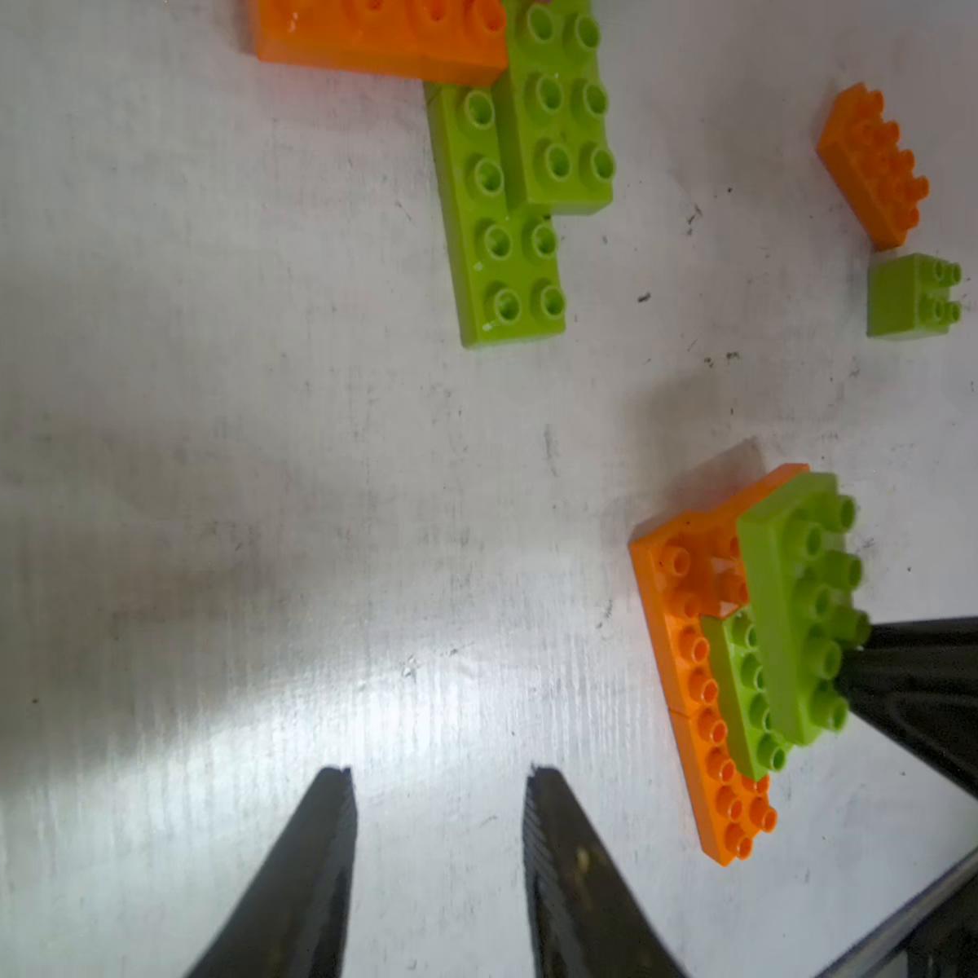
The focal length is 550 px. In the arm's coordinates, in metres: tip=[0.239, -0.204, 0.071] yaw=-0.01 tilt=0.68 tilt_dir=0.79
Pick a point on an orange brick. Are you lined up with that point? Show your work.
Orange brick: pixel (413, 38)
Going straight down, the gripper lands at: (332, 688)
Error right in the picture ~ 0.010 m
Error up in the picture ~ 0.150 m
Picture right, in the arm's axes = (cos(yaw), sin(yaw)) = (cos(-0.01), sin(-0.01)) = (1.000, -0.010)
Picture up, in the arm's axes = (-sin(yaw), cos(yaw)) = (0.010, 1.000)
Move = error right * picture right + error up * picture up = 0.010 * (1.000, -0.010) + 0.150 * (0.010, 1.000) = (0.011, 0.150) m
Target = tip + move = (0.239, -0.204) + (0.011, 0.150) = (0.250, -0.054) m
Distance to move = sqrt(0.011**2 + 0.150**2) = 0.150 m
Lined up (within 0.02 m)? 0.150 >= 0.02, so no
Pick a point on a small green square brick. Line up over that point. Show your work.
Small green square brick: pixel (913, 310)
Going straight down, the gripper lands at: (332, 688)
Error right in the picture ~ 0.253 m
Error up in the picture ~ 0.124 m
Picture right, in the arm's axes = (cos(yaw), sin(yaw)) = (cos(-0.01), sin(-0.01)) = (1.000, -0.010)
Picture up, in the arm's axes = (-sin(yaw), cos(yaw)) = (0.010, 1.000)
Move = error right * picture right + error up * picture up = 0.253 * (1.000, -0.010) + 0.124 * (0.010, 1.000) = (0.254, 0.121) m
Target = tip + move = (0.239, -0.204) + (0.254, 0.121) = (0.493, -0.083) m
Distance to move = sqrt(0.254**2 + 0.121**2) = 0.281 m
Lined up before the move (within 0.02 m)? 0.281 >= 0.02, so no
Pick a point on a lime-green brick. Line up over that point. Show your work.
Lime-green brick: pixel (549, 93)
Going straight down, the gripper lands at: (332, 688)
Error right in the picture ~ 0.051 m
Error up in the picture ~ 0.150 m
Picture right, in the arm's axes = (cos(yaw), sin(yaw)) = (cos(-0.01), sin(-0.01)) = (1.000, -0.010)
Picture up, in the arm's axes = (-sin(yaw), cos(yaw)) = (0.010, 1.000)
Move = error right * picture right + error up * picture up = 0.051 * (1.000, -0.010) + 0.150 * (0.010, 1.000) = (0.052, 0.149) m
Target = tip + move = (0.239, -0.204) + (0.052, 0.149) = (0.291, -0.055) m
Distance to move = sqrt(0.052**2 + 0.149**2) = 0.158 m
Lined up before the move (within 0.02 m)? 0.158 >= 0.02, so no
